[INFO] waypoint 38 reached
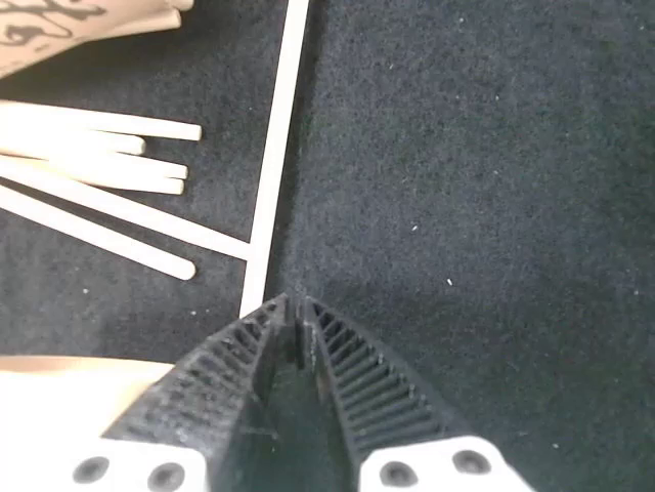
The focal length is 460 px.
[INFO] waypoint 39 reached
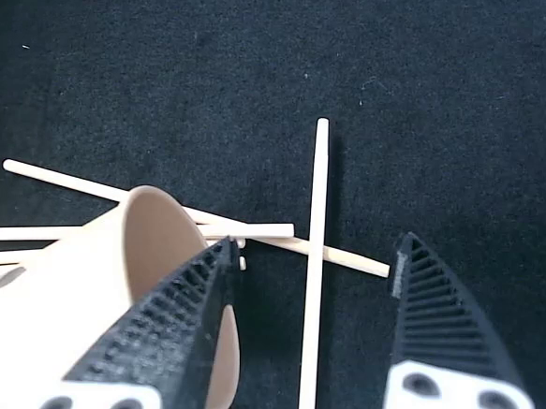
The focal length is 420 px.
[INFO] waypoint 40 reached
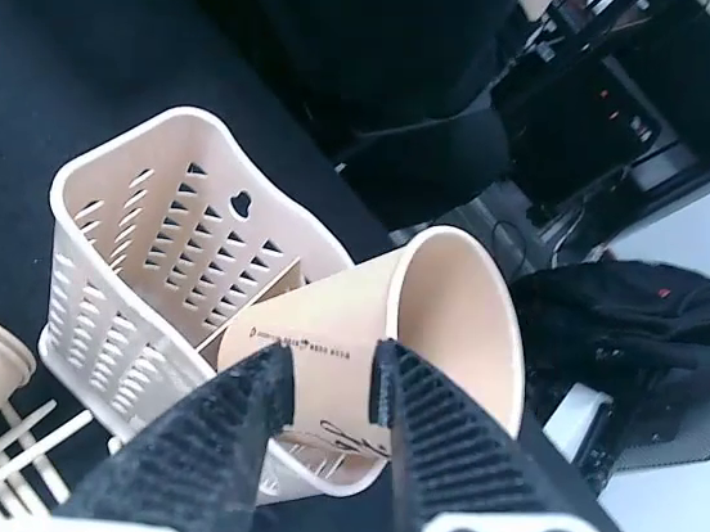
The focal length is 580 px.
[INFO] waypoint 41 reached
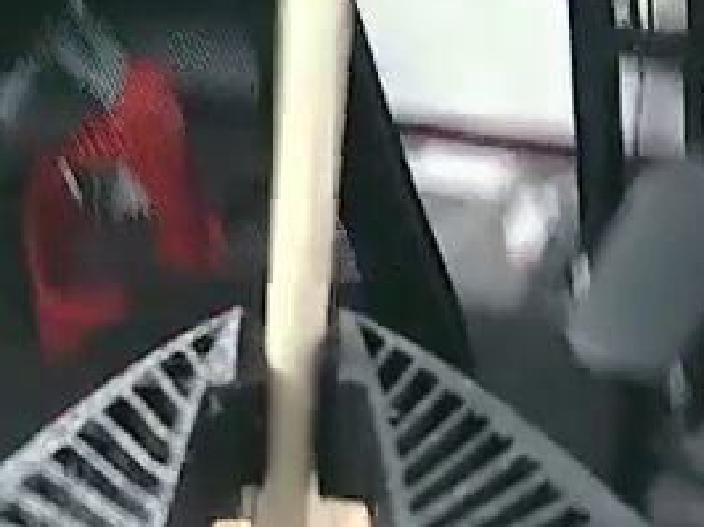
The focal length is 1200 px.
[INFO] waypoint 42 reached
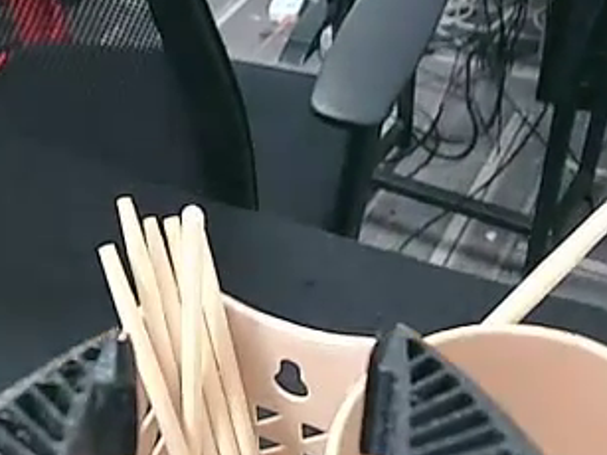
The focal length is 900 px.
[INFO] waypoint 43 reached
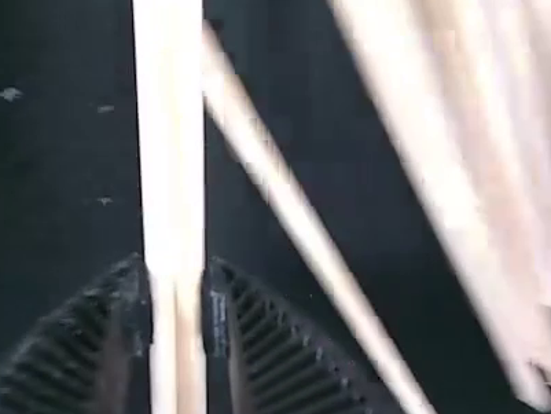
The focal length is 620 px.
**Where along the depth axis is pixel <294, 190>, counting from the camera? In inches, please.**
6.6

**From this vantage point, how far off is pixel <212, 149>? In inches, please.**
6.4

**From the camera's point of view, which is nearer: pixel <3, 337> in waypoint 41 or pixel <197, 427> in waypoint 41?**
pixel <197, 427> in waypoint 41

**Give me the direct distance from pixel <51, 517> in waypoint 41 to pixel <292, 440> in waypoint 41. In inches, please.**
1.5

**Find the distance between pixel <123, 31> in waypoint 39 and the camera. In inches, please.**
8.8

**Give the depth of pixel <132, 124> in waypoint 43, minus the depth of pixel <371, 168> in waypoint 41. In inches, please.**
-11.2

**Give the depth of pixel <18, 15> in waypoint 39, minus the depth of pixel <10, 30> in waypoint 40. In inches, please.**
-6.2

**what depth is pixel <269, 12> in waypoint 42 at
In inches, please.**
82.0

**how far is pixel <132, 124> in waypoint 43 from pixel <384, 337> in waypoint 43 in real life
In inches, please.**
3.7

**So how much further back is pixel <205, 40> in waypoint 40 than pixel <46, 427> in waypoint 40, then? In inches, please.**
6.3

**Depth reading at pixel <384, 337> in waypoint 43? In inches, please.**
7.2

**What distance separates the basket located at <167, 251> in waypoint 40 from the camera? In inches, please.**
14.3

